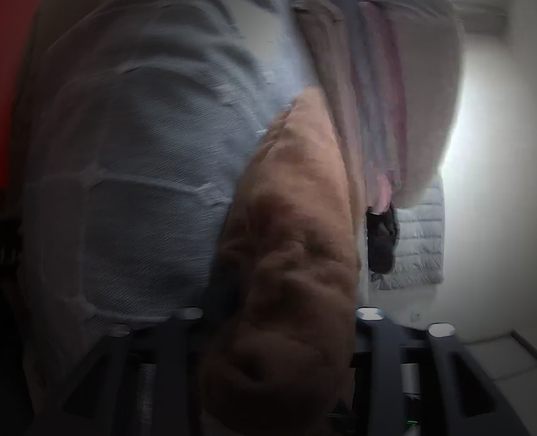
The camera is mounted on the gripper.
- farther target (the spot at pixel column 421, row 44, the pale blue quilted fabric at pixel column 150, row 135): The spot at pixel column 421, row 44
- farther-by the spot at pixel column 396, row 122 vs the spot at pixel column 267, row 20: 45.5 cm
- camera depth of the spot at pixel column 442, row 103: 55.2 cm
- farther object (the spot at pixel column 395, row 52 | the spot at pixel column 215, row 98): The spot at pixel column 395, row 52
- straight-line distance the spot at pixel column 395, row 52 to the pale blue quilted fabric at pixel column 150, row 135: 71.6 cm
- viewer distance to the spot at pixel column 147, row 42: 10.7 cm
